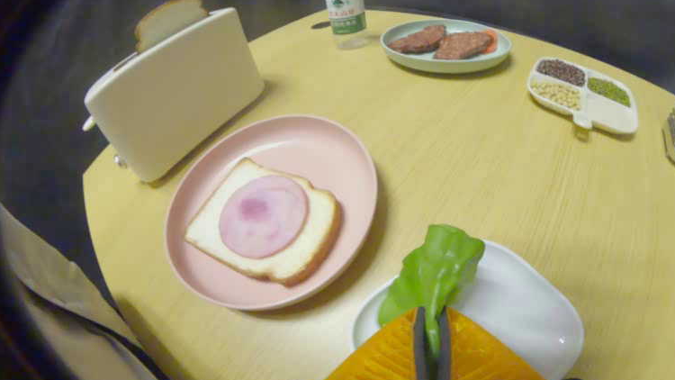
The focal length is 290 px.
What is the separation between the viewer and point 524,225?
0.202 meters

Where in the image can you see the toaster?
(177,93)

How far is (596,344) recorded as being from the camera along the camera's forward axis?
4.74 inches

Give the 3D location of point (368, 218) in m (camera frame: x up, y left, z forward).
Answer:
(-0.024, -0.022, 0.216)

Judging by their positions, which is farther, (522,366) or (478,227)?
(478,227)

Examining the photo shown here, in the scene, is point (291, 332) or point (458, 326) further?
point (291, 332)

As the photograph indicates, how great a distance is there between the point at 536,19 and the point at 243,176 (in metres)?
0.664

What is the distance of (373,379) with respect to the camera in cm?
8.1

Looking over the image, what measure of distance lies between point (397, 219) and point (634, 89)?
477 mm

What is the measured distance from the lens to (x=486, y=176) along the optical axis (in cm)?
24.2

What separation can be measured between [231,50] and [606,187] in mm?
465

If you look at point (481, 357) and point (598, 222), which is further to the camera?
point (598, 222)

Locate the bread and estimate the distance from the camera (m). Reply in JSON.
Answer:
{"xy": [263, 223], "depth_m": 0.235}

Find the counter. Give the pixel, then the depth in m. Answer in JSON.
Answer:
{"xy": [483, 167], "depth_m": 0.250}

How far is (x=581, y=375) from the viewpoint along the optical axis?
0.111m

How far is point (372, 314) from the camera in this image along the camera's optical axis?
0.606 feet

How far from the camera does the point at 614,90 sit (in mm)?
260

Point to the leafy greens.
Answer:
(434, 273)

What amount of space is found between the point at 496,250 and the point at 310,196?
15.3cm

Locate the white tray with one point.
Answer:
(524, 311)

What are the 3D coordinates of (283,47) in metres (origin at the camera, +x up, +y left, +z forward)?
(0.343, 0.142, 0.567)

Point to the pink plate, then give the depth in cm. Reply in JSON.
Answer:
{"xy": [321, 149], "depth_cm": 29.9}

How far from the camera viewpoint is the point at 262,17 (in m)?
0.786
